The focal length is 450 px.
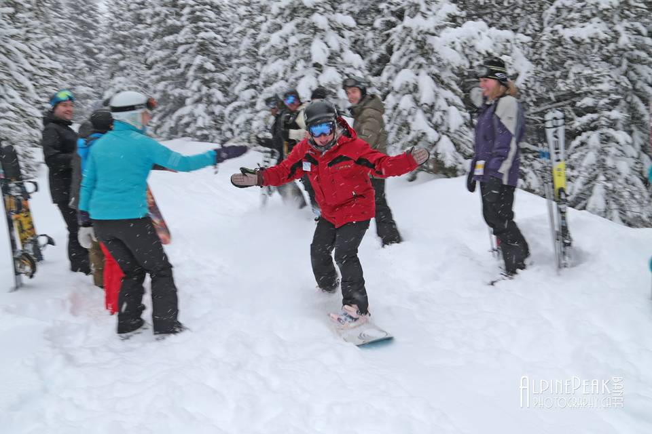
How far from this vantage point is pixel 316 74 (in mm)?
14695

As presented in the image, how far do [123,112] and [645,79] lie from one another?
15.6m

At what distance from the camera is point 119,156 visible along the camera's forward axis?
396 cm

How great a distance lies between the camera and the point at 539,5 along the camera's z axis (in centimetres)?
1656

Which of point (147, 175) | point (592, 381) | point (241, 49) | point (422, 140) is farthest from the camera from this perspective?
point (241, 49)

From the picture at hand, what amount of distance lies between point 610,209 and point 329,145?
479 inches

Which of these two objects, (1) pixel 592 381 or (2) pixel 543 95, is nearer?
(1) pixel 592 381

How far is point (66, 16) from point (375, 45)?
3252 cm

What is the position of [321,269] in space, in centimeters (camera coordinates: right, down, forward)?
(-5, 59, 504)

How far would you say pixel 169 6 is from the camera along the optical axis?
24.9m

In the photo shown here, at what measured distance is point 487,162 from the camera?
5.04 meters

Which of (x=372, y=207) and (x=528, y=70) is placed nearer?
(x=372, y=207)

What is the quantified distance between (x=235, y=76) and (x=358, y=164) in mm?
24684

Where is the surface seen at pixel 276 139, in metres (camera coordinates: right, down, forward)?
(-0.88, -1.40, 8.05)

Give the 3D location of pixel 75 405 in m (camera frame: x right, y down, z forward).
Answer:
(-1.68, 1.26, 3.01)

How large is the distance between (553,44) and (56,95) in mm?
15037

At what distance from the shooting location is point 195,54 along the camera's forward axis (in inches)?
966

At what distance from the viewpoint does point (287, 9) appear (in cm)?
1464

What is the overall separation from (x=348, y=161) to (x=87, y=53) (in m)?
44.8

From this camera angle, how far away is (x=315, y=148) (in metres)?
4.38

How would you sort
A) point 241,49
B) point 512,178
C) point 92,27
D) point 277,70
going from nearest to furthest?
point 512,178 < point 277,70 < point 241,49 < point 92,27

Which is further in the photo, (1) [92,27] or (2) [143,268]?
(1) [92,27]

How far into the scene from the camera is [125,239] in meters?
4.10
